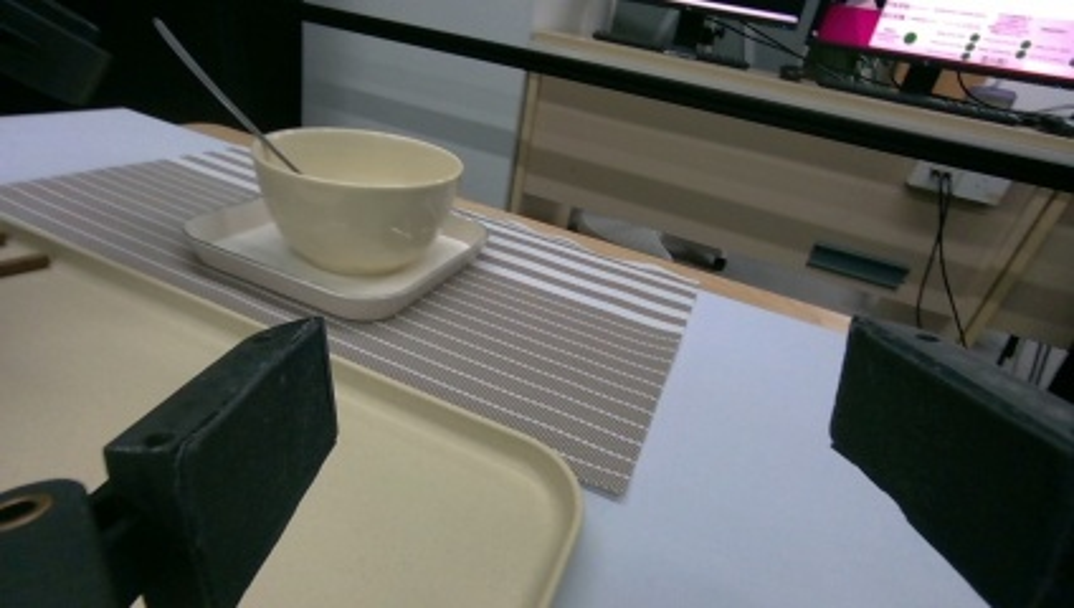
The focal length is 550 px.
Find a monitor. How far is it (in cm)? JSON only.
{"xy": [1004, 39], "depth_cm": 125.4}
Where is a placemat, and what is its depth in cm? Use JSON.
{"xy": [538, 340], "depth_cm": 30.8}
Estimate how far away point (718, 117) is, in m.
1.284
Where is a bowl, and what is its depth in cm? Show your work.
Position in the image: (360, 211)
Endpoints: (264, 197), (449, 206)
Size in pixels = √((449 - 264)² + (206 - 197)²) = 185 px
Real size ≈ 10.0 cm
Depth = focal length · real size / size in pixels = 550 · 10.0 / 185 = 29.7 cm
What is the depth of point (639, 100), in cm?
133.7
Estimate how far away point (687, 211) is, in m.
1.404
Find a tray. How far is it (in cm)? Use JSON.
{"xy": [234, 234], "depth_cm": 35.2}
